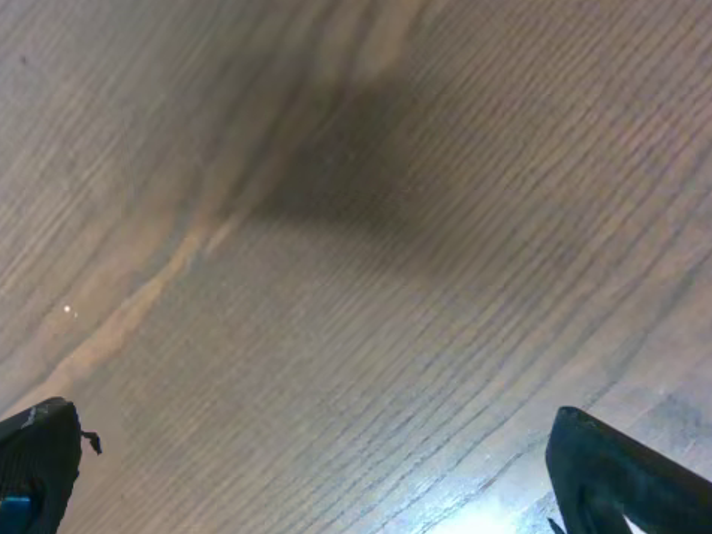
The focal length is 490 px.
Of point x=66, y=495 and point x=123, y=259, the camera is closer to point x=66, y=495.
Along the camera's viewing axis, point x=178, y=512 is 23.6 cm out.
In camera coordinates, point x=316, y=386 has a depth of 22.8 cm.
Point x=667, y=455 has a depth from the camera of 20.1 cm.
